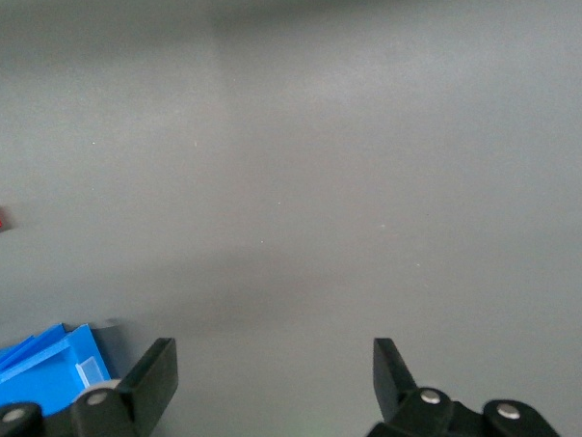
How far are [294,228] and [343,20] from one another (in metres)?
0.303

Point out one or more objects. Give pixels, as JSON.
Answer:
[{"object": "bin", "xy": [39, 371]}]

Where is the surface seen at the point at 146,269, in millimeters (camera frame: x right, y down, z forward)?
(-233, 83, 601)

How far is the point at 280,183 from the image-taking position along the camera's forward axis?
22.29 inches

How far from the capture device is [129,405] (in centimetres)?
11.4

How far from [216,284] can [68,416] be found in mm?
503

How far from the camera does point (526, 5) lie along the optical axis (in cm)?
50.7

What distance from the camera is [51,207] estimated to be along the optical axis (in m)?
0.582

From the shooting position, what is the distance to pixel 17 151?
0.565 meters

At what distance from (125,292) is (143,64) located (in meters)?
0.357

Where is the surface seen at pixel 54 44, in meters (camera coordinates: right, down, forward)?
(-0.337, -0.247, 0.530)

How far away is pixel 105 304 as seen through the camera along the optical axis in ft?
2.019

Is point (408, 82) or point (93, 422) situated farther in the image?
point (408, 82)

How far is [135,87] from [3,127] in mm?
214

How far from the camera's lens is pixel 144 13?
0.519 meters

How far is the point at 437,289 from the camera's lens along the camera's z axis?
59.8 cm

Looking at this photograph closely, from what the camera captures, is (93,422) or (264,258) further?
(264,258)
